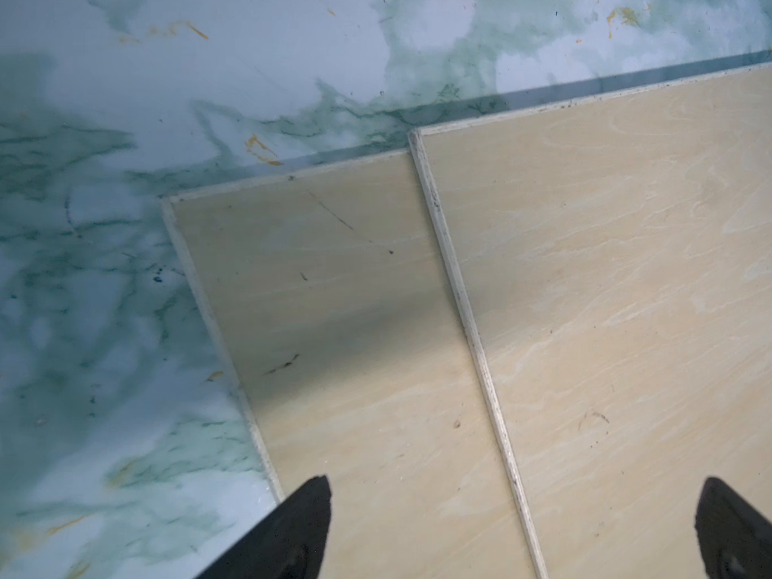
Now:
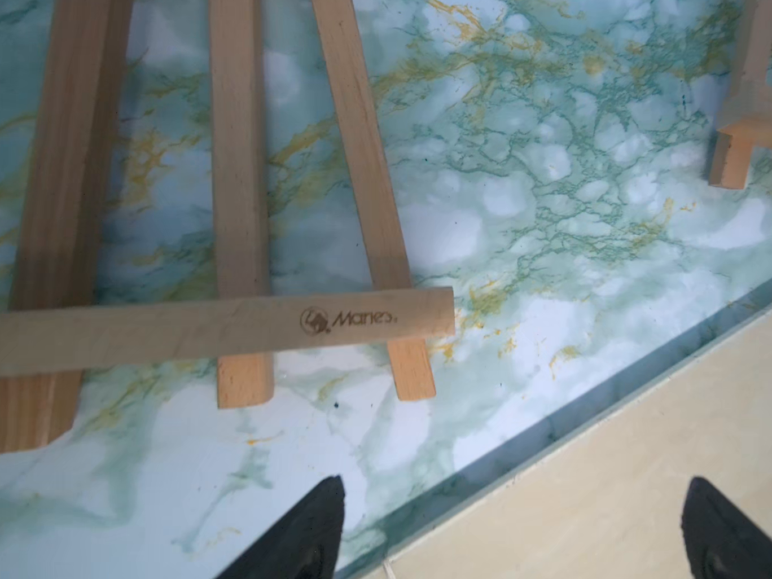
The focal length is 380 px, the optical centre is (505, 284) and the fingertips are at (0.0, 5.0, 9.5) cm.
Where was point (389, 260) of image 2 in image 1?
out of view
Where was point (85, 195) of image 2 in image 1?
out of view
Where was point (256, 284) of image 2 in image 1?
out of view
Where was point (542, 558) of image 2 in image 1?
[591, 202]
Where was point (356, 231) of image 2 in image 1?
out of view
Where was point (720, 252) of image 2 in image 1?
out of view
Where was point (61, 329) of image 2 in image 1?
out of view
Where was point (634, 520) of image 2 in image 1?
[676, 202]
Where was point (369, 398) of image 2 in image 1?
out of view
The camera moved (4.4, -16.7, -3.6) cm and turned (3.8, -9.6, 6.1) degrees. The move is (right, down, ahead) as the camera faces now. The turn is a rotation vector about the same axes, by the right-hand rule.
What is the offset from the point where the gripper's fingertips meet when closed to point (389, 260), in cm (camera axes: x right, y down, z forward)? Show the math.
Match in image 1: out of view, so can't triangulate
Depth by eye: about 18.7 cm
Right of the camera = (x - centre x) * depth / focal length = (389 - 505) * 18.7 / 380 = -5.7 cm
Down from the camera = (y - centre y) * depth / focal length = (260 - 284) * 18.7 / 380 = -1.2 cm
From the fingertips = (right, down, depth) - fingertips = (-5.7, -1.2, 18.7) - (0.0, 5.0, 9.5) = (-5.7, -6.2, 9.2) cm
Between the fingers? no
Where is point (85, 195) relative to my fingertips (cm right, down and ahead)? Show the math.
Match in image 1: out of view, so can't triangulate
Depth by eye: about 16.0 cm
Right of the camera: about -17.8 cm
Down from the camera: about -3.5 cm
From the fingertips = (right, down, depth) - fingertips = (-17.8, -3.5, 16.0) - (0.0, 5.0, 9.5) = (-17.8, -8.5, 6.5) cm
Between the fingers? no
